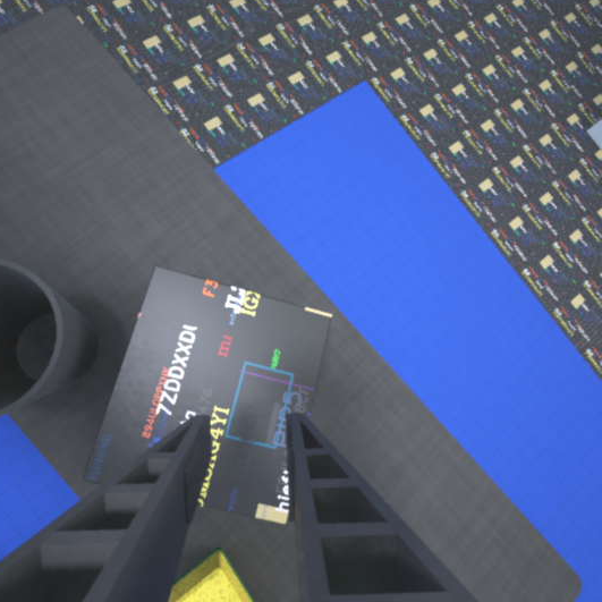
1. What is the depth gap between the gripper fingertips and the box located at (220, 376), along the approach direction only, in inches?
4.0 in
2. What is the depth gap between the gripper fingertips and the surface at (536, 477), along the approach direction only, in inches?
7.7 in
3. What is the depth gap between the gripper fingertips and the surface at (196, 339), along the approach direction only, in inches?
4.2 in
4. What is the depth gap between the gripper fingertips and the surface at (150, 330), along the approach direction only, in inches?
4.1 in
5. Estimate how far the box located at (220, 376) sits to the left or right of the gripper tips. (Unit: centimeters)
2.4 cm left
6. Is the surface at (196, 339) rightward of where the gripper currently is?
no
